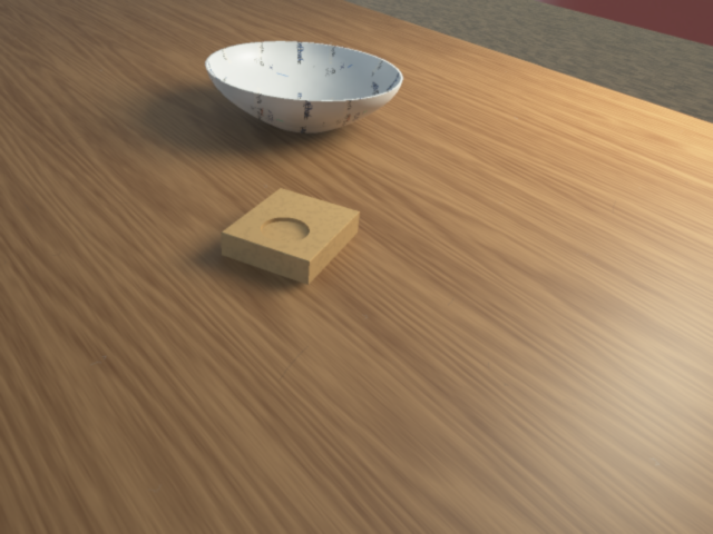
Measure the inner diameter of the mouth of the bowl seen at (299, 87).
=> 175mm
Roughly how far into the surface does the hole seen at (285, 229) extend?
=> 3mm
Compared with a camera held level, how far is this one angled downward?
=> 34 degrees
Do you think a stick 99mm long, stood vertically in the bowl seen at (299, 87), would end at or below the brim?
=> No
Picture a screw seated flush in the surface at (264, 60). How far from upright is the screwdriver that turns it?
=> 50 degrees
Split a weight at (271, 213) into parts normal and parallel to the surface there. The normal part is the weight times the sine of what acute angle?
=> 88 degrees
